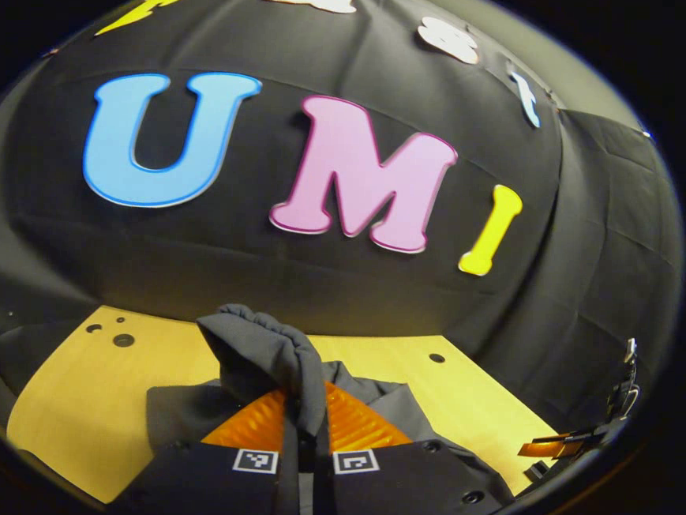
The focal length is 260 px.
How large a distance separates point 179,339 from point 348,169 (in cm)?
54.6

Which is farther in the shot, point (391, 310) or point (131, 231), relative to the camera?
point (391, 310)

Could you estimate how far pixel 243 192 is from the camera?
414 mm

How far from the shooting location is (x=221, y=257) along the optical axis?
1.512 feet

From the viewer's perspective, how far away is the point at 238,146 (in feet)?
1.23

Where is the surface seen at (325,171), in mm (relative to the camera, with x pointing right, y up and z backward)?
(-28, 180, -439)

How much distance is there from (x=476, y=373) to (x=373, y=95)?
2.723 feet

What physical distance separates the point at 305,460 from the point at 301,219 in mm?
445

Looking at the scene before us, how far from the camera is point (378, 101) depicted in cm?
40.8

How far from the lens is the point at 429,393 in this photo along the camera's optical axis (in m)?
0.49

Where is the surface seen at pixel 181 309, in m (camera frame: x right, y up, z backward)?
(-0.377, -0.136, -0.494)

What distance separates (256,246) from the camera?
18.59 inches

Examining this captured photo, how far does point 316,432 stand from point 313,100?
502mm

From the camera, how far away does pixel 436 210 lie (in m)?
0.54

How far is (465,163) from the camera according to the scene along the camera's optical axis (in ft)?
1.69

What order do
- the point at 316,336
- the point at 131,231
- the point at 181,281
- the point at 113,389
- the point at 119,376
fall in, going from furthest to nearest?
1. the point at 316,336
2. the point at 181,281
3. the point at 131,231
4. the point at 119,376
5. the point at 113,389

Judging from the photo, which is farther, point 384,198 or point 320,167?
point 384,198

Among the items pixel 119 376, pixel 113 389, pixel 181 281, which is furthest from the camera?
pixel 181 281

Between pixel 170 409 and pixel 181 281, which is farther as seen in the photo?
pixel 181 281

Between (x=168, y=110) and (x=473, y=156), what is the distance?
65.5 centimetres

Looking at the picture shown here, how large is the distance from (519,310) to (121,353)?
3.784ft

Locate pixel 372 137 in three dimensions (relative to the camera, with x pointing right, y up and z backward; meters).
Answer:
(0.065, 0.262, -0.436)

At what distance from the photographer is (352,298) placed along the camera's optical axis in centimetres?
60.0
